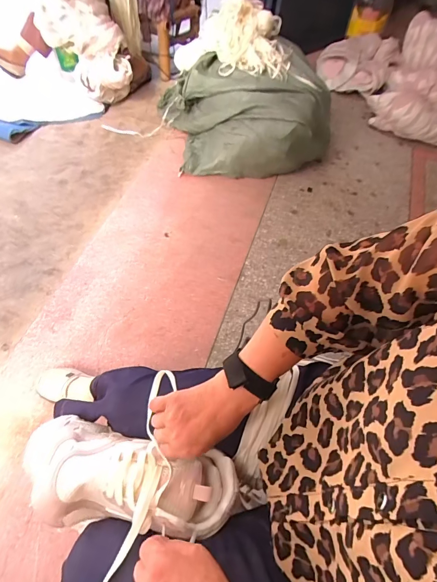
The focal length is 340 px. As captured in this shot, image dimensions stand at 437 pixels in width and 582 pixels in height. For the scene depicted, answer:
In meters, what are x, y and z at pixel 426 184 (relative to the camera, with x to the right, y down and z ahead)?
(0.897, -0.458, 1.467)

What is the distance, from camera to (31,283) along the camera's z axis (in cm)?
105.1

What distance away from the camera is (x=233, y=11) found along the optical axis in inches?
46.34

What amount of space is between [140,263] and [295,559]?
911 millimetres

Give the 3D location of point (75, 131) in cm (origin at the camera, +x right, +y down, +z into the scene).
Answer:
(-62.0, -69.4, 147.8)

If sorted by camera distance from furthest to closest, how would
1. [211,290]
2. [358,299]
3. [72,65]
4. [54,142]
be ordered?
[72,65] > [54,142] > [211,290] > [358,299]

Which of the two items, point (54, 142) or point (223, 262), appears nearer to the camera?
point (223, 262)

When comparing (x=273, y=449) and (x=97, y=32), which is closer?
(x=273, y=449)

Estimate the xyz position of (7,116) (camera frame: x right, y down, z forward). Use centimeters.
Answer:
(-113.2, -93.6, 182.7)

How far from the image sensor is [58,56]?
5.049ft

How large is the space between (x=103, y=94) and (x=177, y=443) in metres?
1.569

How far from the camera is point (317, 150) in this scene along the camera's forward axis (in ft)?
4.308

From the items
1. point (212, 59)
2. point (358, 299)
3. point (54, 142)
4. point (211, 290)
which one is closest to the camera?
point (358, 299)

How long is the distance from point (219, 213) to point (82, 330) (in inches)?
24.39

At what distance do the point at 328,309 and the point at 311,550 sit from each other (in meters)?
0.228

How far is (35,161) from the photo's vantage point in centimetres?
136.7

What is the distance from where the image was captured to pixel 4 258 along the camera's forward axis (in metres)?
1.101

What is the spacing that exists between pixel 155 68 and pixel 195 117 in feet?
1.930

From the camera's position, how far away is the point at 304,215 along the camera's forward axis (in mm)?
1288

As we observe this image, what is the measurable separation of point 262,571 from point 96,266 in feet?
3.033

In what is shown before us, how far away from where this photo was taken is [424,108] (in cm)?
151.1

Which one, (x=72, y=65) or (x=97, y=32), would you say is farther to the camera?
(x=72, y=65)

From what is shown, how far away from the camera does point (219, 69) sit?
1259 millimetres
